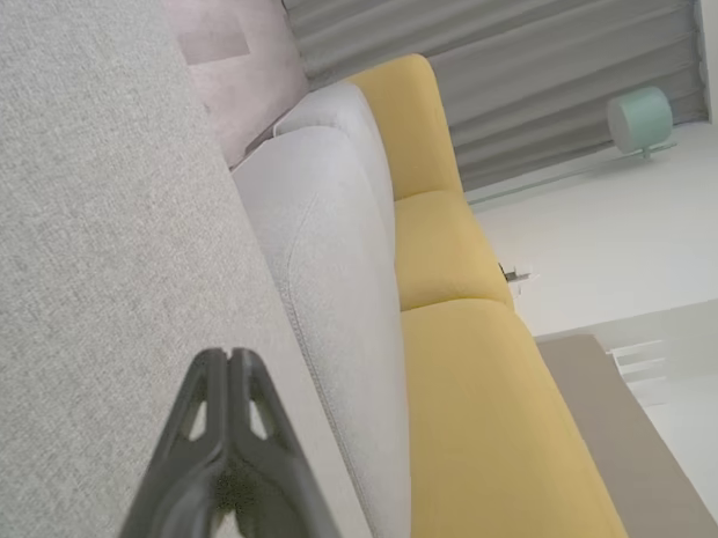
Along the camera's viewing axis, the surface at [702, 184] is 2.85 m out.
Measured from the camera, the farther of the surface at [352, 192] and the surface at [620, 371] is the surface at [620, 371].
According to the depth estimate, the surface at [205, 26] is 1.75 m from the camera.
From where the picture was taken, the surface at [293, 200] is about 0.86 m away.
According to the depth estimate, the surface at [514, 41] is 3.49 m from the camera.
